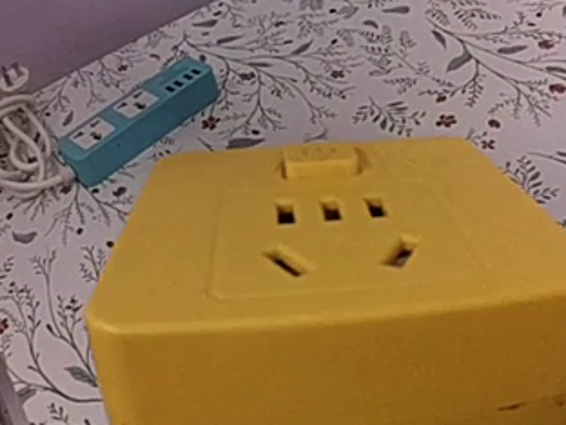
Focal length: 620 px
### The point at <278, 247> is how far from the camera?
7.6 centimetres.

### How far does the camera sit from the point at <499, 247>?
7.2 centimetres.

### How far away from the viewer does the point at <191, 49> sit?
66.4 centimetres.

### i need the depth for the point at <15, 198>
52.9 centimetres.

